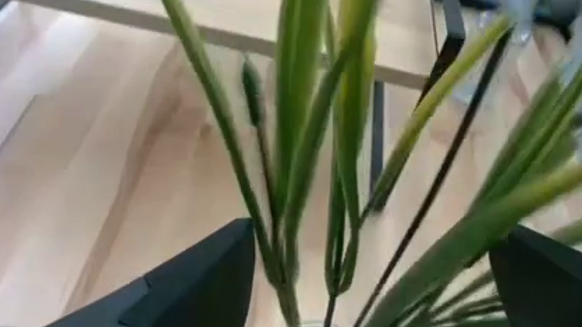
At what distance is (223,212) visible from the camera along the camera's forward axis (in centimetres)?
43.6

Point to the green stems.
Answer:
[344, 170]

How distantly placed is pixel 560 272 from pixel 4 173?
0.46 m

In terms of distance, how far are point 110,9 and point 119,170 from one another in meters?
0.15

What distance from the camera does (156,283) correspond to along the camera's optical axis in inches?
2.91

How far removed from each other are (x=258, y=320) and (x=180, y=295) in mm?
320

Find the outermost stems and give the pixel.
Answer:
(230, 137)

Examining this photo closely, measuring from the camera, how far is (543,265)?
7.9 cm

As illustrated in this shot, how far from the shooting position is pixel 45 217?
15.83 inches

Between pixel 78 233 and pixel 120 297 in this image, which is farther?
pixel 78 233

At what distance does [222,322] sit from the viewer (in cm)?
8.4

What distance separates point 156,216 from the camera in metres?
0.42

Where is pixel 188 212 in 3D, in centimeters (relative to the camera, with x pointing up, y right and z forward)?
(-4.5, -9.4, 43.0)

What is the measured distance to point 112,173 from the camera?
0.44 metres

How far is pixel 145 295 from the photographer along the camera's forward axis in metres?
0.07

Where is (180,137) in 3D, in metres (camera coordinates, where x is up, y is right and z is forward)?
(0.028, -0.116, 0.491)
